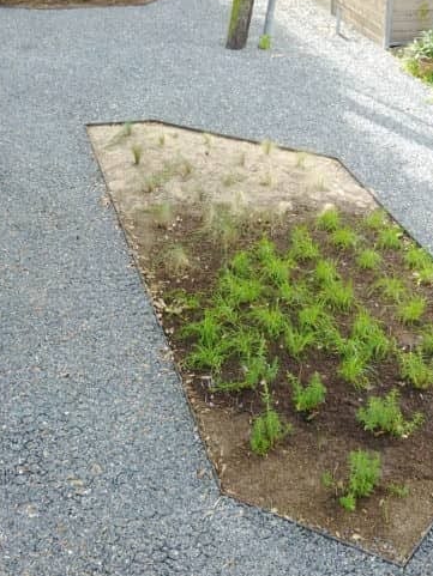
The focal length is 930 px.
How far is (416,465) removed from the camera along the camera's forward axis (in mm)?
4176

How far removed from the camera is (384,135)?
7726mm

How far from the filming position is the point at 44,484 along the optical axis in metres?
3.91

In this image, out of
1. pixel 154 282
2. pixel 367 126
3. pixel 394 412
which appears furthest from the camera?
pixel 367 126

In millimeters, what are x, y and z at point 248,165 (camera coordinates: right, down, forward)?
(241, -930, 7116)

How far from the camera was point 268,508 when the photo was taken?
153 inches

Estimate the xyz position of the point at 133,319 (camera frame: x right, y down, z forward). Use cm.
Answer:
(-46, 17, 511)

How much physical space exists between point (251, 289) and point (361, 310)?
62 cm

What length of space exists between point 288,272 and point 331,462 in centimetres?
165

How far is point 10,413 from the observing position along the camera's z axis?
4311 mm

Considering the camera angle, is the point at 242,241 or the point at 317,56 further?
the point at 317,56

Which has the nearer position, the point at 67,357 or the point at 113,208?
the point at 67,357

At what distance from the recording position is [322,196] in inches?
262

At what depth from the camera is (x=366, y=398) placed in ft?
15.0

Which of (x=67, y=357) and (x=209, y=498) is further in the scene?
(x=67, y=357)

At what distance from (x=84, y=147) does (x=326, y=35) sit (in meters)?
4.11

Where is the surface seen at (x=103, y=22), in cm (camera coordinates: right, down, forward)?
(-130, -308, 1066)

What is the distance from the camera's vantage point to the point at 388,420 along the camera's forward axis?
14.2ft

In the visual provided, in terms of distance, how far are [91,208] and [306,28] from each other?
518 centimetres

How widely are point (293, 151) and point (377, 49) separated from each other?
2893 mm

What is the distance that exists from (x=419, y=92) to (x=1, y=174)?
4.07m

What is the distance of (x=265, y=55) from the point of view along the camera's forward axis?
964cm

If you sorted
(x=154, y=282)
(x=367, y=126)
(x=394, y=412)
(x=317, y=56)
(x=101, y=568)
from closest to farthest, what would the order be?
(x=101, y=568) < (x=394, y=412) < (x=154, y=282) < (x=367, y=126) < (x=317, y=56)
